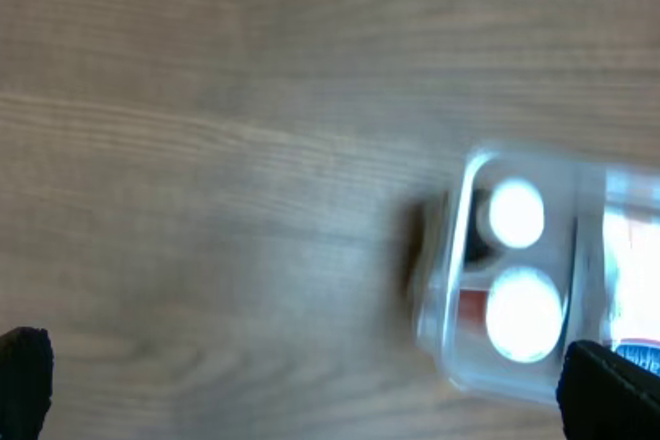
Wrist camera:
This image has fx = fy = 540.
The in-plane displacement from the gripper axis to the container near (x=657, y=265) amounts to 229 millimeters right and 134 millimeters down.
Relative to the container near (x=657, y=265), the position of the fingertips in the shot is lower.
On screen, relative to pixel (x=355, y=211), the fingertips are lower.
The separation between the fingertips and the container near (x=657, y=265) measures 340 millimeters.
